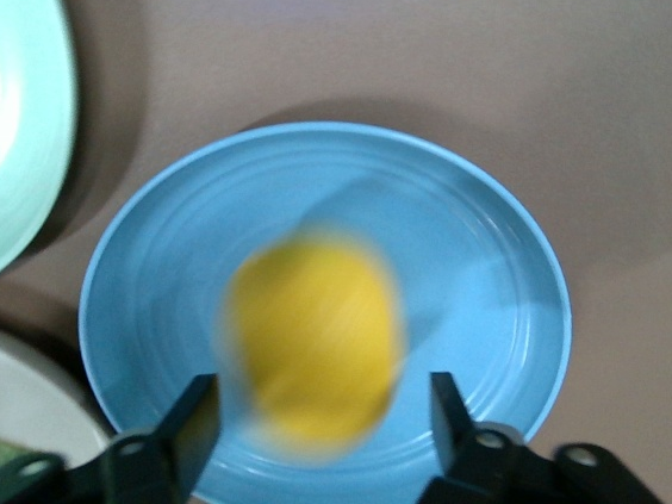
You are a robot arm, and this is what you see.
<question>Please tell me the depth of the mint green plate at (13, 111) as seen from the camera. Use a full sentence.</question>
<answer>The camera's distance to the mint green plate at (13, 111) comes out to 6.8 in.</answer>
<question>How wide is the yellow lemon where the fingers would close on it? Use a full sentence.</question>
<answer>A grasp on the yellow lemon requires a jaw opening of about 3.3 in.</answer>
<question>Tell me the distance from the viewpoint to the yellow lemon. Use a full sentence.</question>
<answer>Along the camera's viewing axis, the yellow lemon is 7.9 in out.</answer>
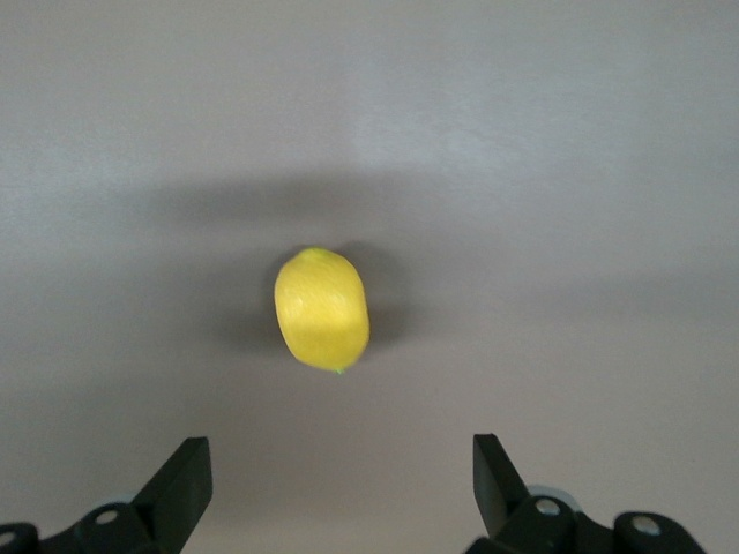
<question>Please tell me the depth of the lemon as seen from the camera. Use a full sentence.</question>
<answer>The camera's distance to the lemon comes out to 11.1 in.</answer>
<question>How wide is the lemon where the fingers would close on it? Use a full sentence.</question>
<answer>A grasp on the lemon requires a jaw opening of about 2.3 in.</answer>
